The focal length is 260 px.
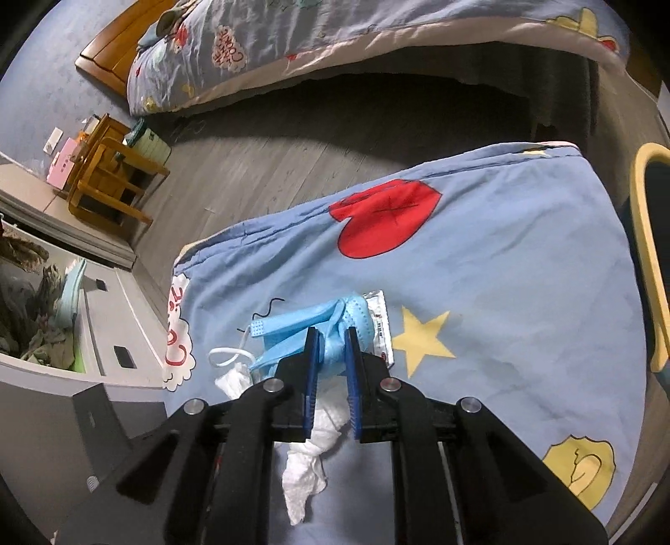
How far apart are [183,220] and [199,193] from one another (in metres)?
0.112

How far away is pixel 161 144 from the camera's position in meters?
1.049

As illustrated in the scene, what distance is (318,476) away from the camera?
162 mm

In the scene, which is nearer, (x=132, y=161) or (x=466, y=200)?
(x=466, y=200)

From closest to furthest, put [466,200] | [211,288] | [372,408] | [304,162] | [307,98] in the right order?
[372,408]
[466,200]
[211,288]
[304,162]
[307,98]

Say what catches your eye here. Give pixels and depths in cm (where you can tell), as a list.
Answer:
- small silvery foil sachet [379, 323]
- light blue cartoon-print quilt [503, 268]: 15.7 cm

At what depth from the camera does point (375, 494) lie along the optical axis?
146mm

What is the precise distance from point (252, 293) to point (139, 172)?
5.170 feet

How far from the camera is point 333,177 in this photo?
21.67 inches

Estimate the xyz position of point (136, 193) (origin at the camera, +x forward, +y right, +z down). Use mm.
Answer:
(1109, -1116, -468)

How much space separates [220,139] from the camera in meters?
0.851

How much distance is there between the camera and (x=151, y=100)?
826 mm

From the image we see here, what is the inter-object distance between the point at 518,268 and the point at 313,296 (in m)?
0.166

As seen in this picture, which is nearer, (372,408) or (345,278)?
(372,408)

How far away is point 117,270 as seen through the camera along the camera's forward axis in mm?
828

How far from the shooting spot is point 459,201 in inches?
7.08

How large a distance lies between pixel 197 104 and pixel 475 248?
117.8 centimetres

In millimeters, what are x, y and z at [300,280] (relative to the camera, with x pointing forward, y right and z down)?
(223, -27, 5)
